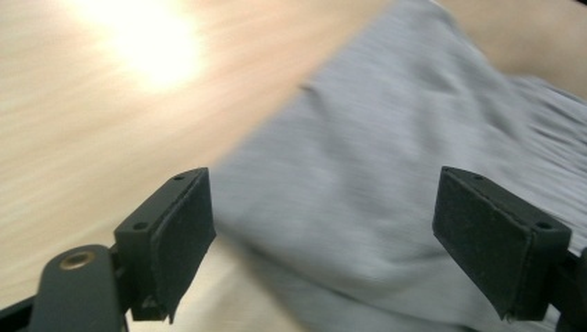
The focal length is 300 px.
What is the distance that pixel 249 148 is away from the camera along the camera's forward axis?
0.18 metres

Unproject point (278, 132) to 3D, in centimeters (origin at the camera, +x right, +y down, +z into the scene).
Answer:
(-0.9, -2.2, 19.2)

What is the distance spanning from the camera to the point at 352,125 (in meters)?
0.20

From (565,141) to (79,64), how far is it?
0.35 metres

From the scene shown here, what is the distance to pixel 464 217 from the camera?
8.4 cm

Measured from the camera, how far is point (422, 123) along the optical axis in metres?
0.21

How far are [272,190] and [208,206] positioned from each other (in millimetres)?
74

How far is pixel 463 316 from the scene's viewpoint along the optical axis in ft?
0.47

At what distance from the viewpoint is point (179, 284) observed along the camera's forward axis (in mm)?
74

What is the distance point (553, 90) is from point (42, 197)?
0.38 metres

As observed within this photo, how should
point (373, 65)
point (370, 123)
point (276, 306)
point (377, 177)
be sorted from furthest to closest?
point (373, 65)
point (370, 123)
point (377, 177)
point (276, 306)

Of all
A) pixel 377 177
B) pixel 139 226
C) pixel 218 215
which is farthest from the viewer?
pixel 377 177

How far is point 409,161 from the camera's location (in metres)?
0.19

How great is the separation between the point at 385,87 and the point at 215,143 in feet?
0.45

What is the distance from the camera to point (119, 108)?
186 millimetres

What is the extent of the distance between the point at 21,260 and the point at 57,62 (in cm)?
13.6

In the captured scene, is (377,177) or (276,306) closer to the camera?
(276,306)

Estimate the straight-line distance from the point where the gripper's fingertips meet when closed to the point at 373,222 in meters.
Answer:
0.07

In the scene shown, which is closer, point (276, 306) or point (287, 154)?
point (276, 306)

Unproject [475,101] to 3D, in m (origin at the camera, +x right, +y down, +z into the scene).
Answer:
(0.143, -0.051, 0.235)

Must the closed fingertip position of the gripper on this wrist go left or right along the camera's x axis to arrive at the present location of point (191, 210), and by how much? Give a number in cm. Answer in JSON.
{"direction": "left", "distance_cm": 3.8}

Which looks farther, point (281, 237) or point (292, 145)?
point (292, 145)

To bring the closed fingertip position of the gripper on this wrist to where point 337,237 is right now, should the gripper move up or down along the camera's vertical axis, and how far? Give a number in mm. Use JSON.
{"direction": "down", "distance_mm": 30}

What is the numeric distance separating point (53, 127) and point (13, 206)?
0.05 metres

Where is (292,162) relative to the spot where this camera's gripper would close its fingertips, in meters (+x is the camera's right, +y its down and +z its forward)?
(-0.010, -0.010, 0.067)

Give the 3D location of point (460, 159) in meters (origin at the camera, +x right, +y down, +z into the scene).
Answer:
(0.111, -0.004, 0.199)

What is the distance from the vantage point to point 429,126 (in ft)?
0.70
